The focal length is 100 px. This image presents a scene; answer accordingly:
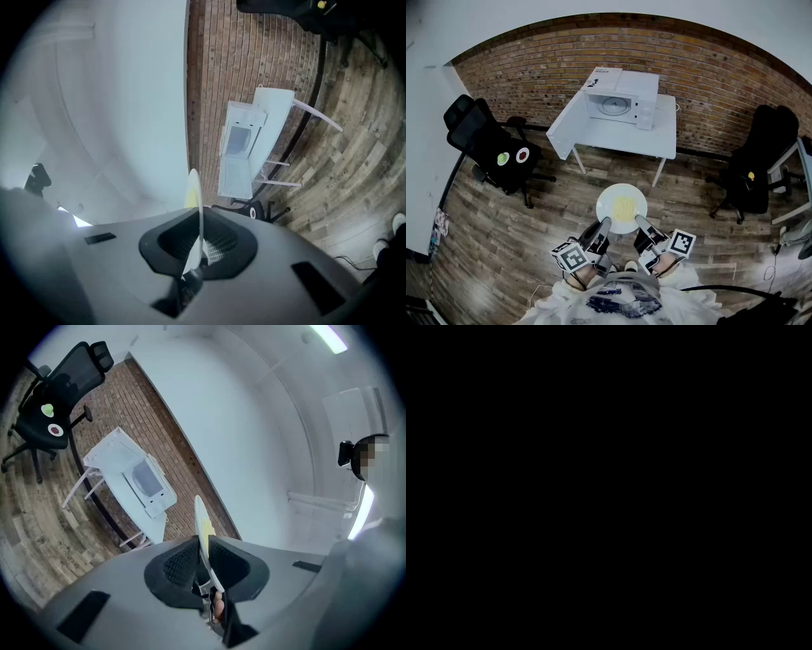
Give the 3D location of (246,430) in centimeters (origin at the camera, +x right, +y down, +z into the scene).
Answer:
(59.9, -81.1, 114.4)

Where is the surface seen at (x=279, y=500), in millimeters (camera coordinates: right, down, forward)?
(1421, 226, 1508)

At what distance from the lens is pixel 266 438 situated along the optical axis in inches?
49.35

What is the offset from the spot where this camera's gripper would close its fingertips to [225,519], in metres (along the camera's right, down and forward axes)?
(0.341, 0.421, 1.289)

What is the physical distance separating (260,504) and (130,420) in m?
2.172

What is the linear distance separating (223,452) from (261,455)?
26.15 inches

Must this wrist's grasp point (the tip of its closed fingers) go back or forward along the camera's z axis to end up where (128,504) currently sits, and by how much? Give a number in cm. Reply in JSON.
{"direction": "forward", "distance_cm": 41.3}

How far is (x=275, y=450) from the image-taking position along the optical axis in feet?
4.364

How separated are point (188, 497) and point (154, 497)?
20.86 inches

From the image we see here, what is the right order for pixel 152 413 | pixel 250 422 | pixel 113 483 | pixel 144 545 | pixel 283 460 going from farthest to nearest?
pixel 283 460, pixel 250 422, pixel 152 413, pixel 144 545, pixel 113 483

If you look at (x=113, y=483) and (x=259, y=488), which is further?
(x=259, y=488)

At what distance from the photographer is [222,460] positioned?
110.8 cm

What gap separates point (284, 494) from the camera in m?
1.529

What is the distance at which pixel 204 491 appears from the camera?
1254 mm

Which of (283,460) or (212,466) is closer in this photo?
(212,466)

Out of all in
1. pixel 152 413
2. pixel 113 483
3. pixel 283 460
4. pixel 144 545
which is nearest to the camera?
pixel 113 483

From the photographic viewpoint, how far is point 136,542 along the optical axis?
109.5 cm

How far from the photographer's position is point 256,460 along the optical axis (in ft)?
4.072

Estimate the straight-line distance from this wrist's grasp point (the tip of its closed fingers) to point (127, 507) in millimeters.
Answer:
618

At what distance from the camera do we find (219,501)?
4.357 ft

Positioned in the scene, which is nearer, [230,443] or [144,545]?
[144,545]

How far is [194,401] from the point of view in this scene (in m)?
0.923

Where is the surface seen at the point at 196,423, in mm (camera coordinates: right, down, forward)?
(-79, -749, 972)

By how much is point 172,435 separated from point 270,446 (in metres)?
1.460

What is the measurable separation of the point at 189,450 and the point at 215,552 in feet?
3.909

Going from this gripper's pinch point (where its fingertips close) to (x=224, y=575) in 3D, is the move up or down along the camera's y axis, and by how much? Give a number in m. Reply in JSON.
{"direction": "down", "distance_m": 0.032}

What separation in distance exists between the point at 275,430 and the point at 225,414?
1.014 m
